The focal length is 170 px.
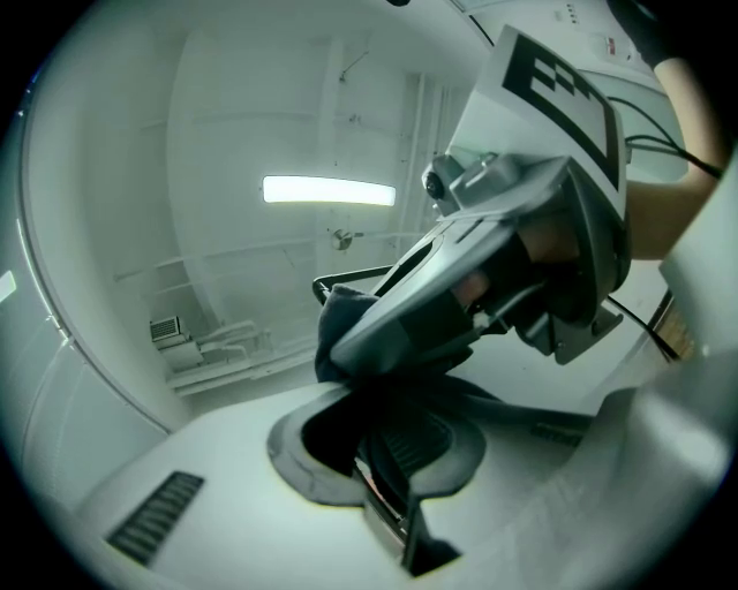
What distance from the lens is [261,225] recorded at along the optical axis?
1.620 metres

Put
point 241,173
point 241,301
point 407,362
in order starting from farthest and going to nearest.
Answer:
point 241,301 → point 241,173 → point 407,362

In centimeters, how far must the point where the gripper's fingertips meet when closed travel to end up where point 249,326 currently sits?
204.3

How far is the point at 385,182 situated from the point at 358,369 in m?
2.654

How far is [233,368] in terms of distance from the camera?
1.315m

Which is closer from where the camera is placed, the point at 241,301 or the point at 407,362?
the point at 407,362

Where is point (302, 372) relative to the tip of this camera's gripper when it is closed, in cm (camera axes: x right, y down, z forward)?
(-78.3, 84.5, 171.9)

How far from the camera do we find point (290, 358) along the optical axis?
165.4 cm

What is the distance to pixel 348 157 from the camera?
1768 millimetres

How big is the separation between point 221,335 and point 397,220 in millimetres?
2643

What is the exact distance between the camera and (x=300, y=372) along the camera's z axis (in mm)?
1822

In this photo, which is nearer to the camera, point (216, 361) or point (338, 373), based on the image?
point (338, 373)

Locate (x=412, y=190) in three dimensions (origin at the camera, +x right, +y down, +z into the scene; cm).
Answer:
(59.2, -147.6, 222.3)

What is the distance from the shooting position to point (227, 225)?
55.73 inches

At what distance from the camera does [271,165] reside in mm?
1405

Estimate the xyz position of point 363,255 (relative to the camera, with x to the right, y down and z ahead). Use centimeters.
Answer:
(-9.3, -56.0, 243.4)

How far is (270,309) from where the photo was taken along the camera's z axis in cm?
202.2

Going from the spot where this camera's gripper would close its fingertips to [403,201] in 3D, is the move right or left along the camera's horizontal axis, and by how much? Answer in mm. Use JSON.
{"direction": "right", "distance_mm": 454}

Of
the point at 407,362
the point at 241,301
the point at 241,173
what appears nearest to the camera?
the point at 407,362

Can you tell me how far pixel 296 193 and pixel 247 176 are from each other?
0.936m

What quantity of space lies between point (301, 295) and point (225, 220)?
1238mm

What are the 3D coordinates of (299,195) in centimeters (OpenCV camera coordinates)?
(-47.9, -67.1, 103.6)

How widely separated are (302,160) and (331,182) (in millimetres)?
892

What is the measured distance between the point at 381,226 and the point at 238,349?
2.349 meters

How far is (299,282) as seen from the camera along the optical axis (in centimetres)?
210.0

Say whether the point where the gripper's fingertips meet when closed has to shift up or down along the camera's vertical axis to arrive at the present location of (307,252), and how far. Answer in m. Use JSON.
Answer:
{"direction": "up", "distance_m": 0.559}

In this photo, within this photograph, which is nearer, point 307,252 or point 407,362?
point 407,362
